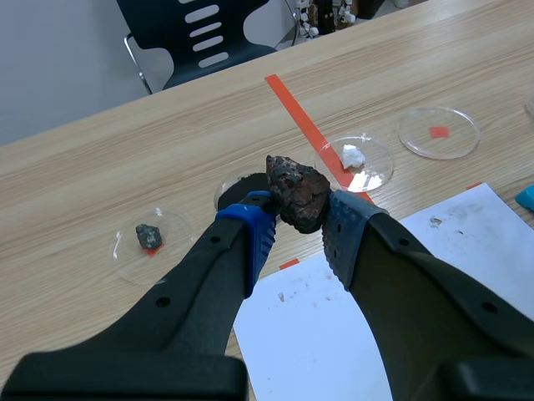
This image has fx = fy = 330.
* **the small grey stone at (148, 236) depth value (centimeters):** 35
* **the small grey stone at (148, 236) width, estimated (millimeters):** 23
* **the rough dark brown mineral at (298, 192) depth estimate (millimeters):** 134
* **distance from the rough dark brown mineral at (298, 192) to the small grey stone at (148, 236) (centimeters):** 26
